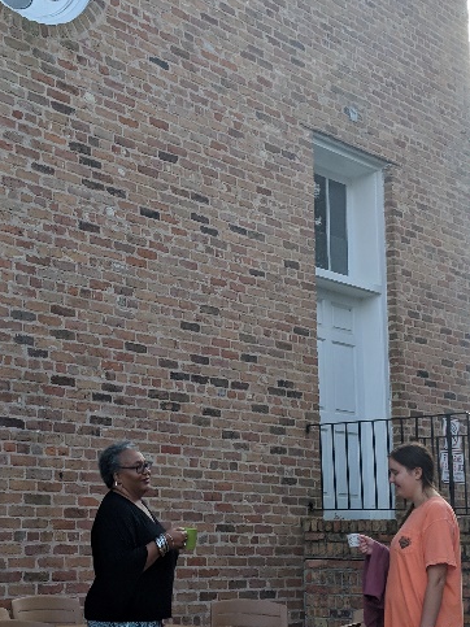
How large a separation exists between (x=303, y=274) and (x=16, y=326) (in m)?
3.09

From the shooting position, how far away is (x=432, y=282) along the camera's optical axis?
413 inches

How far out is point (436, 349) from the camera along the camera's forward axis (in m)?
10.4

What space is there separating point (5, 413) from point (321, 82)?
4.60m

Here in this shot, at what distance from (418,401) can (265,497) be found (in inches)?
87.1

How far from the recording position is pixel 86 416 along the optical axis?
7001 millimetres

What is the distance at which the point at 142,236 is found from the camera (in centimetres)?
765

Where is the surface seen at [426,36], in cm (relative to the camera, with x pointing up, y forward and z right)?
(269, 1113, 185)

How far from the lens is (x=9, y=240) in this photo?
6671 millimetres

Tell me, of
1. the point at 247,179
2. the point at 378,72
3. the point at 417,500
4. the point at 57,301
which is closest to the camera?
the point at 417,500

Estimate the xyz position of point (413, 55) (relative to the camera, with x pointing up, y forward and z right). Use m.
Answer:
(2.46, 10.87, 1.69)

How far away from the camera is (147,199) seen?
775 centimetres

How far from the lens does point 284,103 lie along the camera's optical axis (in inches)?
363

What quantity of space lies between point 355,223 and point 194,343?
9.75 feet

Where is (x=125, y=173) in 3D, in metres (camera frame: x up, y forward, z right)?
(0.97, 7.63, -0.77)

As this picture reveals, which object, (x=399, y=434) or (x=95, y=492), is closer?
(x=95, y=492)

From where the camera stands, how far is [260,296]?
861cm

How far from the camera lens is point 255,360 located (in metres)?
8.47

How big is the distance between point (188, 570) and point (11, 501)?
1.75 m

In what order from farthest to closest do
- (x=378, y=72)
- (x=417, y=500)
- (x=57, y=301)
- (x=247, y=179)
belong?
(x=378, y=72) → (x=247, y=179) → (x=57, y=301) → (x=417, y=500)

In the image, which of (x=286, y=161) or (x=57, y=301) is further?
(x=286, y=161)

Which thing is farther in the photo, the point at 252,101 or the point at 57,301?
the point at 252,101

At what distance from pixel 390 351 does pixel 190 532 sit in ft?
16.8
